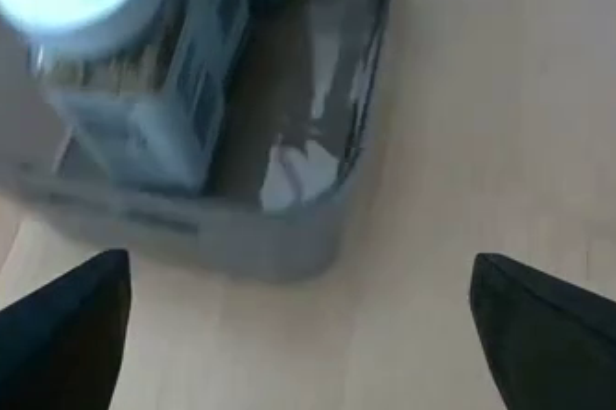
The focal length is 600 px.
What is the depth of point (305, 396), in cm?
20.1
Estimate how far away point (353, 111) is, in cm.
24.7
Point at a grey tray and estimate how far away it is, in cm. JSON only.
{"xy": [257, 228], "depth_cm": 15.9}
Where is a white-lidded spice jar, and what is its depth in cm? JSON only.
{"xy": [122, 47], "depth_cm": 16.4}
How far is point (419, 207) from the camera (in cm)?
22.5
